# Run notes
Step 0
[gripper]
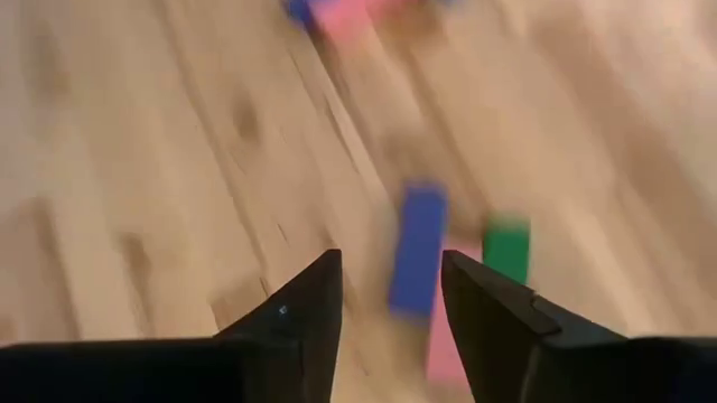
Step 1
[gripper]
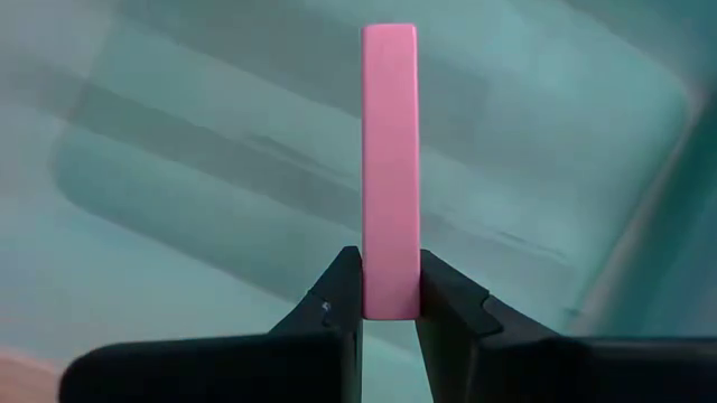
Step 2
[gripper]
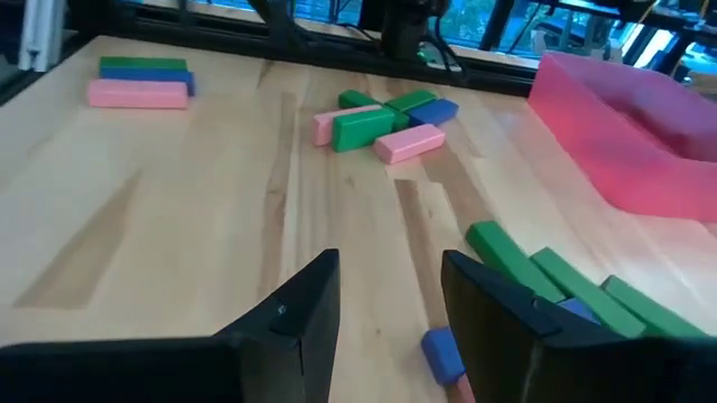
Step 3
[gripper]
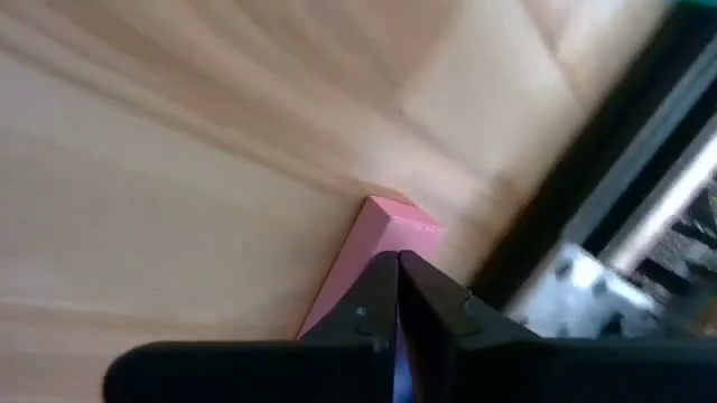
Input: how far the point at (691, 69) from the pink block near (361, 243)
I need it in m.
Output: 0.151
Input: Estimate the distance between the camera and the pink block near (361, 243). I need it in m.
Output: 0.112
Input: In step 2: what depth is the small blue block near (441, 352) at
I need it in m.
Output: 0.186
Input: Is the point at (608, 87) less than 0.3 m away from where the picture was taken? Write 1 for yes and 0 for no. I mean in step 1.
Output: 1
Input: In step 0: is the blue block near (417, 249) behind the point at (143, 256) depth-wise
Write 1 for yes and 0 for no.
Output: 0
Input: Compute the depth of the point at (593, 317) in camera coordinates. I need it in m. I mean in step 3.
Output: 0.194
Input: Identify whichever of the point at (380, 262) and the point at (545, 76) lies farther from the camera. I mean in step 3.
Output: point at (545, 76)
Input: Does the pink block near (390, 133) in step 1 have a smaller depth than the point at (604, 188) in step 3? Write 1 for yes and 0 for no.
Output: 1
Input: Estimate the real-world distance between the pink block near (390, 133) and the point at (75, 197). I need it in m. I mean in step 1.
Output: 0.134
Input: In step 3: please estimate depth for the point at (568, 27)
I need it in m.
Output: 0.121
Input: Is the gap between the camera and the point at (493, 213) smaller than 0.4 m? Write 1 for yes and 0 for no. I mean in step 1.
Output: 1
